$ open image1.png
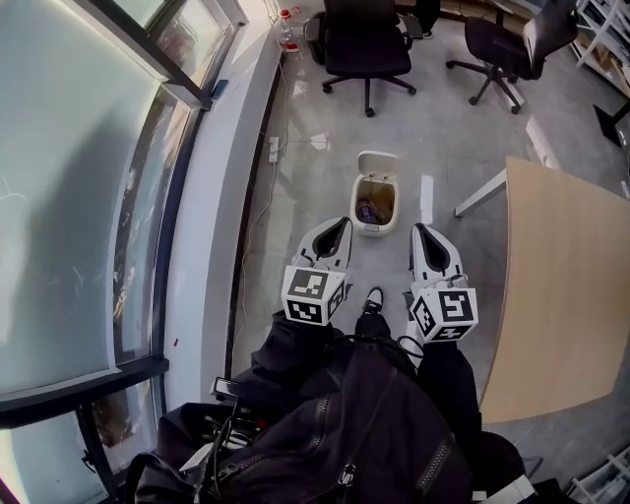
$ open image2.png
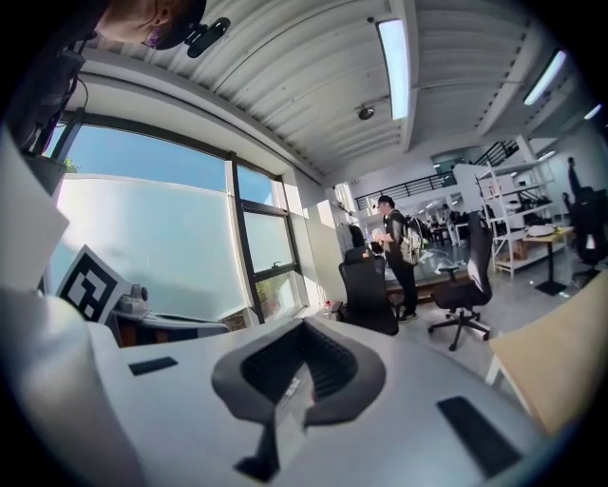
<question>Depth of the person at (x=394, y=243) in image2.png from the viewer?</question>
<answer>1.60 meters</answer>
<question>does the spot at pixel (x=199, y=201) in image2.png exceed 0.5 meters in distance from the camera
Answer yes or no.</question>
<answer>yes</answer>
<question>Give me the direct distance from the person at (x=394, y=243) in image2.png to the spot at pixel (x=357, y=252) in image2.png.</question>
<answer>0.54 meters</answer>
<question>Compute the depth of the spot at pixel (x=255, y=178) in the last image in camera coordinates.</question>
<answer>1.87 meters</answer>
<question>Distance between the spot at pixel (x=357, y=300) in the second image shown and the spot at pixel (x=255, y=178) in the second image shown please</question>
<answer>2.05 meters</answer>
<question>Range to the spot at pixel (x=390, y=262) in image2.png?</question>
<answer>1.70 meters</answer>
